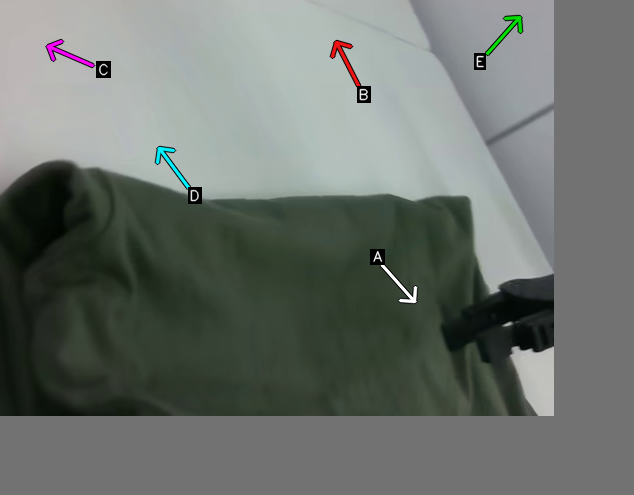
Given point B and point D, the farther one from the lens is point B.
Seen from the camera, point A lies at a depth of 0.540 m.
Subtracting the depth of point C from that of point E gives 0.584 m.
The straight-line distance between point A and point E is 0.580 m.
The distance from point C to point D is 0.084 m.
